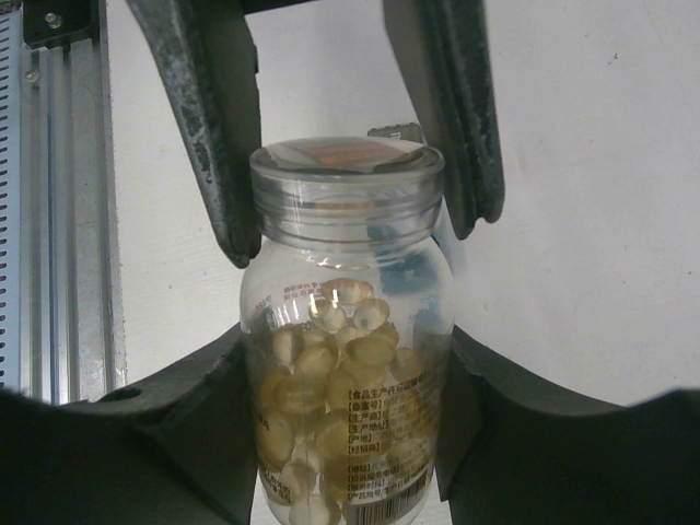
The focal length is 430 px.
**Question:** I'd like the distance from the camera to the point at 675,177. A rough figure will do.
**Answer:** The depth is 0.30 m.

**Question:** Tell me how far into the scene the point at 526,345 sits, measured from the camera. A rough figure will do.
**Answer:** Close to 0.28 m.

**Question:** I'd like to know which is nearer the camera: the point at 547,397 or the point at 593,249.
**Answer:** The point at 547,397, by the look of it.

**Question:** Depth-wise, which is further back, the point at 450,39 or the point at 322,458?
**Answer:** The point at 322,458 lies farther out.

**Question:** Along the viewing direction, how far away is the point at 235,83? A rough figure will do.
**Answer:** It's about 0.09 m away.

